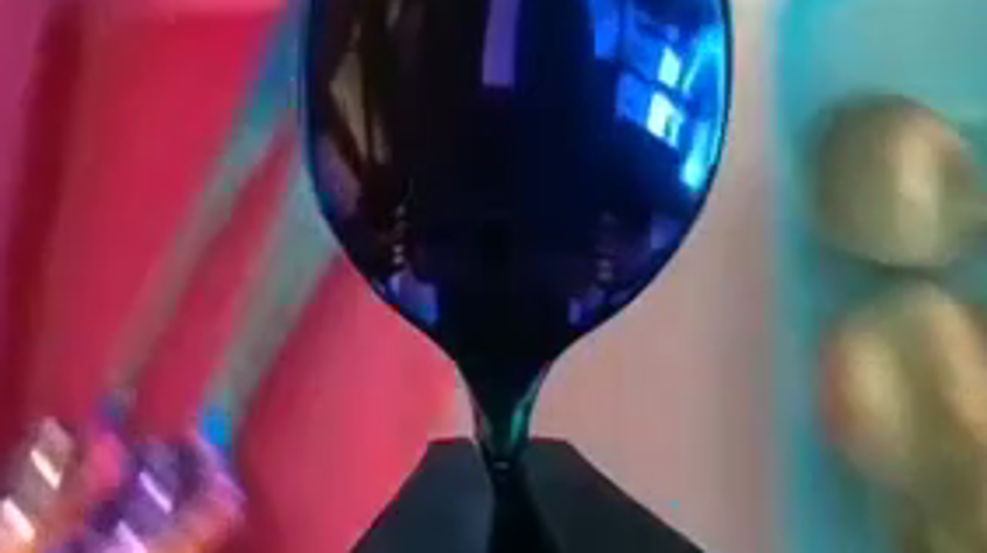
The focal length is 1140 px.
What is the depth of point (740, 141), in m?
0.266
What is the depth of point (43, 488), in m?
0.270
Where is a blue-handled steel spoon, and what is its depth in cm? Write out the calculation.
Location: (519, 22)
Opposite edges: (333, 227), (675, 245)
Span in pixels = √((675 - 333)² + (245 - 227)²) = 342 px
True span ≈ 3.1 cm
Depth = focal length · true span / span in pixels = 1140 · 3.1 / 342 = 10.3 cm
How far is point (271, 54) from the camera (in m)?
0.299
